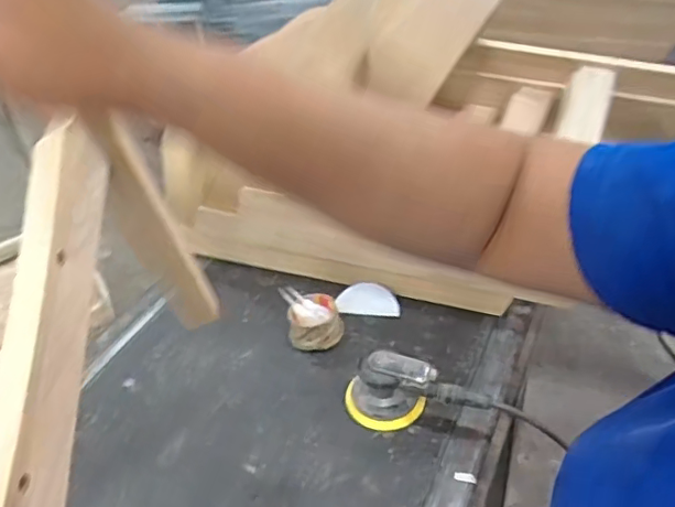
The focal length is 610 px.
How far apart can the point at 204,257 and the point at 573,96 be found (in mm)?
790

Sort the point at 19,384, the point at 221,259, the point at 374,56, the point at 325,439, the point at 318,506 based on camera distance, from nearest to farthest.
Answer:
1. the point at 19,384
2. the point at 318,506
3. the point at 325,439
4. the point at 374,56
5. the point at 221,259

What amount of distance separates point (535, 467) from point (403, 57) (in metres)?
1.117

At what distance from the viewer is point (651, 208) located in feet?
1.008

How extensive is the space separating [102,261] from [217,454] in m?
1.145

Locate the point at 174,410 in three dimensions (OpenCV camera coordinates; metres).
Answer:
(-0.260, 0.250, 0.979)

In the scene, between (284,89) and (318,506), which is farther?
(318,506)

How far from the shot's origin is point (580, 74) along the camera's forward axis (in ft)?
3.680

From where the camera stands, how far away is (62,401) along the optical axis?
1.408 feet

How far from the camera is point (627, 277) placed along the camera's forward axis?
1.008 ft

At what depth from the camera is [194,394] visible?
3.267 feet

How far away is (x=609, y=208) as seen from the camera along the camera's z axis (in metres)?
0.320

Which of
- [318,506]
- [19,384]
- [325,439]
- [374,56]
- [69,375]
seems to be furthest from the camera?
[374,56]

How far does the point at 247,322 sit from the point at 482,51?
0.684 meters

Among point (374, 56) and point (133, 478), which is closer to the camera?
point (133, 478)

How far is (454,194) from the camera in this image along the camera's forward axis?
379 mm

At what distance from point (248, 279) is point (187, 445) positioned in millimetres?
360

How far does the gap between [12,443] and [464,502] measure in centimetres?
61.1

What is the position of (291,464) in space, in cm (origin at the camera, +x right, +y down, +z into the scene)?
(-6.6, 30.0, 87.6)

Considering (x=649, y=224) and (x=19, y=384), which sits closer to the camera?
(x=649, y=224)

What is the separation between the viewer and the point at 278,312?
1096 millimetres

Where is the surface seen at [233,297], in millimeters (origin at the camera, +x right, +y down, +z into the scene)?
(-190, 80, 1129)

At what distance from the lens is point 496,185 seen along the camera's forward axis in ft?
1.194
